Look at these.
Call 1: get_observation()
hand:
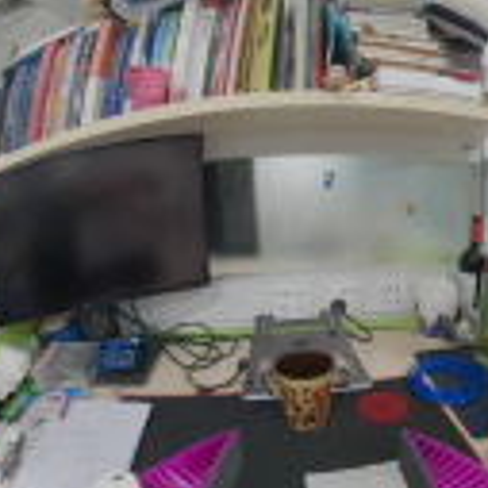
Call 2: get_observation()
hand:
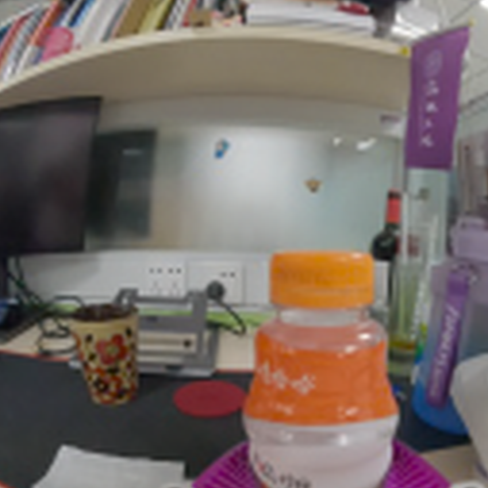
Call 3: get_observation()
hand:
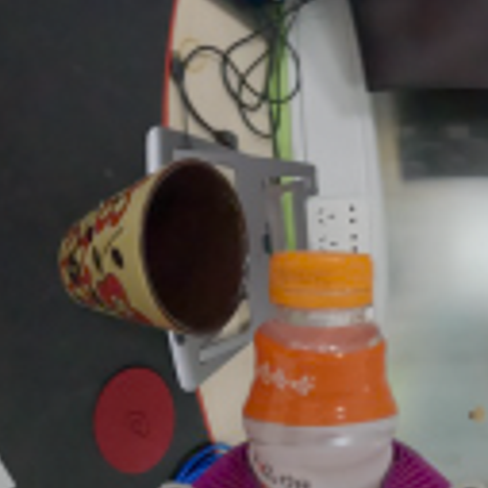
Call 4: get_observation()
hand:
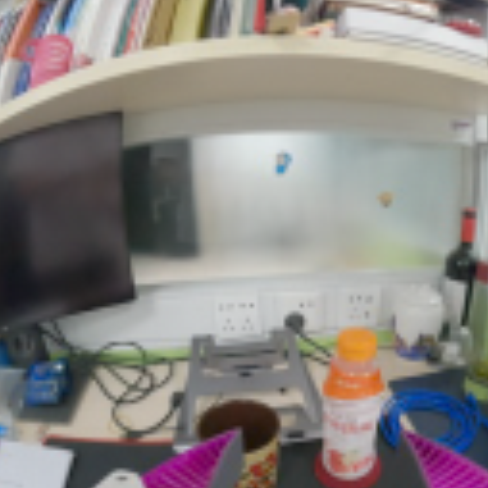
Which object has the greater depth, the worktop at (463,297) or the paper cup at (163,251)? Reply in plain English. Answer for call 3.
The worktop is deeper.
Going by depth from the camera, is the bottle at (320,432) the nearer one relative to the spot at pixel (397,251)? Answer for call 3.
Yes.
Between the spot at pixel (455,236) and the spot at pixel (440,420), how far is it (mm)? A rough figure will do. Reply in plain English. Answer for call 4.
Somewhere around 394mm.
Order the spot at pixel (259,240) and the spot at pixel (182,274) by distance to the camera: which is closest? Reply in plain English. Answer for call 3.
That's the spot at pixel (182,274).
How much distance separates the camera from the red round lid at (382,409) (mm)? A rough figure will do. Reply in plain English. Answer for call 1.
456mm or so.
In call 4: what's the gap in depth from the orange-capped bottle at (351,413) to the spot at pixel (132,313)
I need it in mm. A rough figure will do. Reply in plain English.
by 334mm
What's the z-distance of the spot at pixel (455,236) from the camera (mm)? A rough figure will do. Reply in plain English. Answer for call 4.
The camera is 603mm from the spot at pixel (455,236).
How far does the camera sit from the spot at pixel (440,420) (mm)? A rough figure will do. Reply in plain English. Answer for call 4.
I'd say 380mm.
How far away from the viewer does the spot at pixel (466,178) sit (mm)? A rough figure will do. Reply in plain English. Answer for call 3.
367mm or so.
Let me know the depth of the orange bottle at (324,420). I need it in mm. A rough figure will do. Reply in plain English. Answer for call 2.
83mm from the camera.
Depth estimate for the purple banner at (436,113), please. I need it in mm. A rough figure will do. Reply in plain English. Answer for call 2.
I'd say 338mm.
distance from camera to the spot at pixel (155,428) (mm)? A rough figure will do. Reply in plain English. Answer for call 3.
Looks like 241mm.
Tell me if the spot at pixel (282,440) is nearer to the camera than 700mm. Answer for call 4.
Yes.
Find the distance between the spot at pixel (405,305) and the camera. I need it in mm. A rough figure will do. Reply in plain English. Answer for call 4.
Depth: 516mm.
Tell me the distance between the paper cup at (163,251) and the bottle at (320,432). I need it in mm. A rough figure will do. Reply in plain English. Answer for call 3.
They're about 175mm apart.
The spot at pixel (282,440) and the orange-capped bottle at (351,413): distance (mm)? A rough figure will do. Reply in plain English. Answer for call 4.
I get 154mm.
